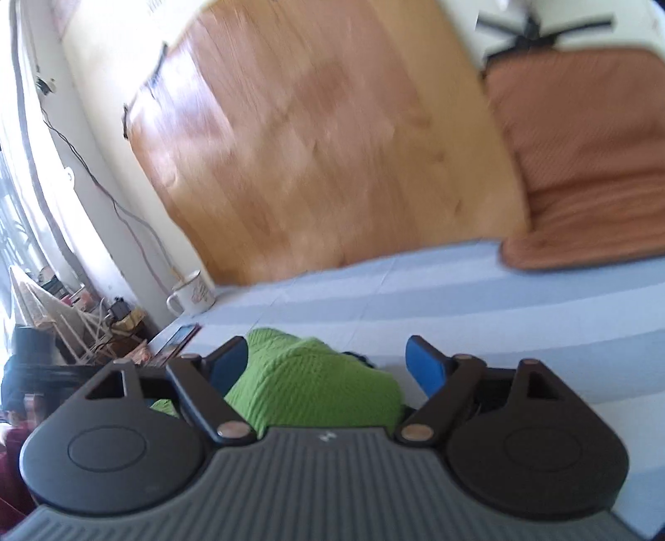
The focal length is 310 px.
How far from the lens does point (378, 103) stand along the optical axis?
388 millimetres

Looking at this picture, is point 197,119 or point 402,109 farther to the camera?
point 197,119

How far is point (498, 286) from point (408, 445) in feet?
0.873

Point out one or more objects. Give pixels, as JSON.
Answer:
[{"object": "brown cushion", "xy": [582, 166]}]

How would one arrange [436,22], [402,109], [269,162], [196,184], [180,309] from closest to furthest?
[436,22], [402,109], [269,162], [196,184], [180,309]

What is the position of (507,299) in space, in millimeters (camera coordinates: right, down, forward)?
(167, 24, 247)

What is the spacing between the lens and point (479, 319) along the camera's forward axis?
9.75 inches

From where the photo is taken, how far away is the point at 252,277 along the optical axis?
0.740 meters

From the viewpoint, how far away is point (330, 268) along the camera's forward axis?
0.605m

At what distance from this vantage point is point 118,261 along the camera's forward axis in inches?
31.60

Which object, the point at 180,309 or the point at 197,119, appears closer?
the point at 197,119

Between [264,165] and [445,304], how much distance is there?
1.375 feet

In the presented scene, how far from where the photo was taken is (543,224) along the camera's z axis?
0.970ft

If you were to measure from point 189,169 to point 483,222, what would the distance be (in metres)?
0.620

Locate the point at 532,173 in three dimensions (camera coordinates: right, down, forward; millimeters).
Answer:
(273, -132, 322)

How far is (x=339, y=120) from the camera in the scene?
17.07 inches

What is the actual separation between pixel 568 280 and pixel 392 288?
8.31 inches

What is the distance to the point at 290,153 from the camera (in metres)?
0.507
